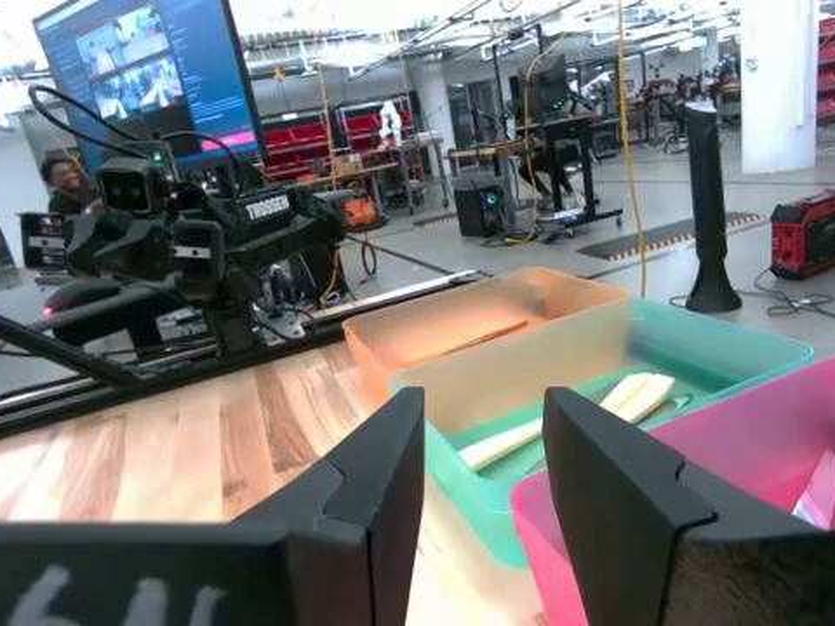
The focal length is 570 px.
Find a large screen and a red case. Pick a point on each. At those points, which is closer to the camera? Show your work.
Large screen: pixel (153, 70), depth ≈ 134.1 cm
Red case: pixel (809, 226), depth ≈ 295.1 cm
Comparison: 134.1 < 295.1
Answer: large screen
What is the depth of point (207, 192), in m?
0.686
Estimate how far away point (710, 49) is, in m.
5.385
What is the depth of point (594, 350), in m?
0.525
